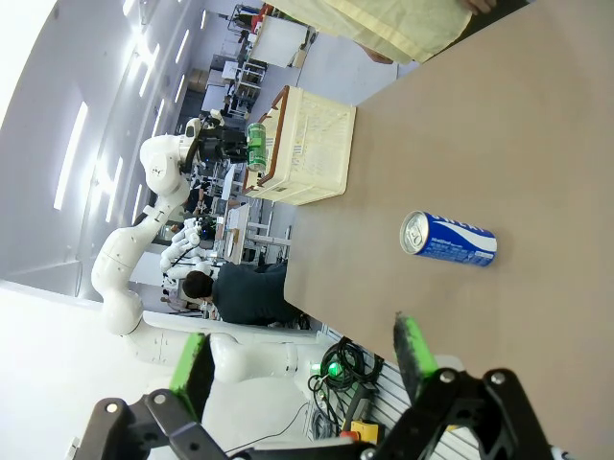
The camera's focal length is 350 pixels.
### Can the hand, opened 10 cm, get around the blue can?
Yes

